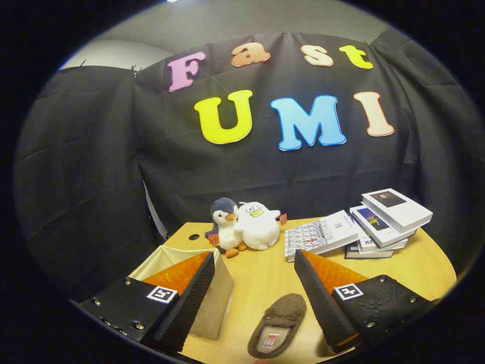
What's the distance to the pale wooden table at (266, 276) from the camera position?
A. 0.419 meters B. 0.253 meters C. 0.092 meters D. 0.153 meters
A
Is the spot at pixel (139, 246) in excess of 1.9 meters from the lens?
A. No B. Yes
A
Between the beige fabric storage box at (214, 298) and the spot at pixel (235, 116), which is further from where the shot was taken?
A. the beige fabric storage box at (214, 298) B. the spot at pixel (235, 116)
B
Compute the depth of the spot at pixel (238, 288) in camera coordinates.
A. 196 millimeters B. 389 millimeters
B
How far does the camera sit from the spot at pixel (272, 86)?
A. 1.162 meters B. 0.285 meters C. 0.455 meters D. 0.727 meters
D
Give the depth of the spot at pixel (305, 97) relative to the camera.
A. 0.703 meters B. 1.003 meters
A
